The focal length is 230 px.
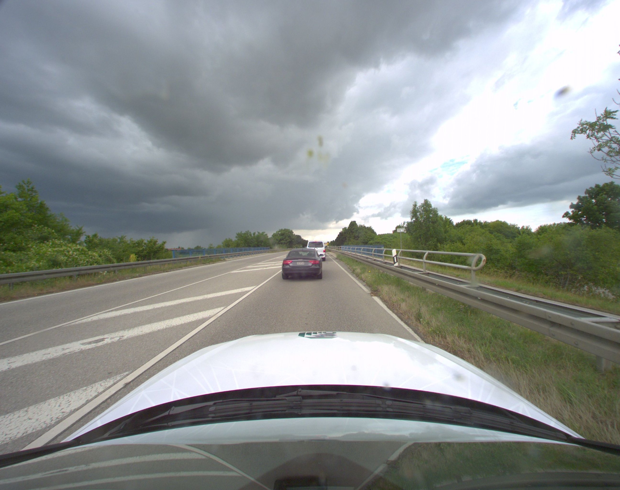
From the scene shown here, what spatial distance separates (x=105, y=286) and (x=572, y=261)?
17.2 metres

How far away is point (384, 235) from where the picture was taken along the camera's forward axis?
181 ft

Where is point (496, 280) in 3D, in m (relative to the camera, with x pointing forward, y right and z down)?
(7.97, 6.27, 1.25)

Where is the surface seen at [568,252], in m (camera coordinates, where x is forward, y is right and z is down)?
(7.38, 8.10, 0.26)

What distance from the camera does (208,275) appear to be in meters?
12.5

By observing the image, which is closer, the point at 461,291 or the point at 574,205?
the point at 461,291

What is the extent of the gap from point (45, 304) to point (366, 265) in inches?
483

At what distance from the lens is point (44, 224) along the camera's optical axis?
1319 cm

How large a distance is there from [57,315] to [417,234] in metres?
18.7

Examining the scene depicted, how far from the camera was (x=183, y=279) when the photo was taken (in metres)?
10.9

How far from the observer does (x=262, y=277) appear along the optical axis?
11254 millimetres

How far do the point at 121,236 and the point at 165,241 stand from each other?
325cm

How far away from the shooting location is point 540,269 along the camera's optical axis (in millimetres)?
8721

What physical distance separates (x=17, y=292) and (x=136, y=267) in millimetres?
5564

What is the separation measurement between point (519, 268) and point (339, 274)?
24.1ft

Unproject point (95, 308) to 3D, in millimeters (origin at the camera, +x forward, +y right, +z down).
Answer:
(5925, -5587, 1637)

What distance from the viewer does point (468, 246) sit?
11.9m

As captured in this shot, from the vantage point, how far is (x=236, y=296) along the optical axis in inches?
280

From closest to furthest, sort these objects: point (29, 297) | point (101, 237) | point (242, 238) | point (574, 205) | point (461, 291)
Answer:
point (461, 291) < point (29, 297) < point (101, 237) < point (574, 205) < point (242, 238)

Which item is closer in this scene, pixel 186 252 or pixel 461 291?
pixel 461 291

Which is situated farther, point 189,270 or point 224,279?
point 189,270

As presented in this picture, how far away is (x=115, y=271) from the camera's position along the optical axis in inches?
487

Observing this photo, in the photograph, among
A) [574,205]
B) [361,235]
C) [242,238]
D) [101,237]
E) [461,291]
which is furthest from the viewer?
[361,235]
